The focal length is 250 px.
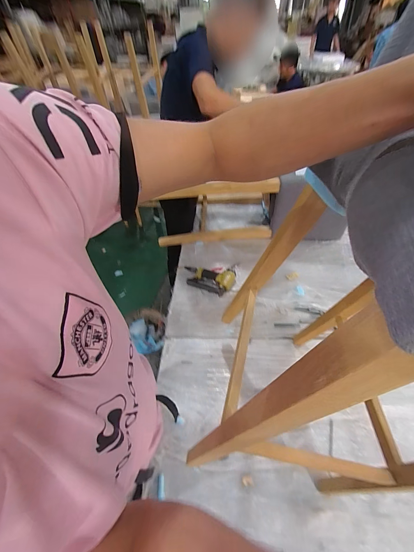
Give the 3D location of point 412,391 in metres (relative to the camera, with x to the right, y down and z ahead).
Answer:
(0.658, 0.370, 0.751)

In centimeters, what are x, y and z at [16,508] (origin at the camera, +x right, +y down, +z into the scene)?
(-12.8, 15.6, 16.5)

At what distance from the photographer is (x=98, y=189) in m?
0.22

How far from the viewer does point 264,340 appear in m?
0.92

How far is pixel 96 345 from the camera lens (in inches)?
9.44

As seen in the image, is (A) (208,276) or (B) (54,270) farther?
(A) (208,276)

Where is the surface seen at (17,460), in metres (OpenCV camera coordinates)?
(-0.128, 0.126, 0.168)

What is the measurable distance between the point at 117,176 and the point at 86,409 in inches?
8.46

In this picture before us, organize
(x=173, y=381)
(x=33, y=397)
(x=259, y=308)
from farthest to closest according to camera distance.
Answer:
(x=259, y=308), (x=173, y=381), (x=33, y=397)

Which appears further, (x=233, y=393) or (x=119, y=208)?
(x=233, y=393)

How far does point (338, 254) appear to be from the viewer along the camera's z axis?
1226 mm

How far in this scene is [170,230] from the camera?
1.39m

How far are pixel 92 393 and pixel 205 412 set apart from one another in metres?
0.61

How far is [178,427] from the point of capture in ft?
2.37

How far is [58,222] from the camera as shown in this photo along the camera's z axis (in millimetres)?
204

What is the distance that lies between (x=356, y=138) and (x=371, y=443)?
2.679 ft

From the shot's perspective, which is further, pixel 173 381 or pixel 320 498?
pixel 173 381

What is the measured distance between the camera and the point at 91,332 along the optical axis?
23.2 centimetres

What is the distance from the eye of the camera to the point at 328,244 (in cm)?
129.0

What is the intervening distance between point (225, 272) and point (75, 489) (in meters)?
0.96

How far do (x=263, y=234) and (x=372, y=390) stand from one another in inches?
47.36

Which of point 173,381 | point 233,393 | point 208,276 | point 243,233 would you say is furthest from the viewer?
point 243,233

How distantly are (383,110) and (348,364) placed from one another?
0.18 metres
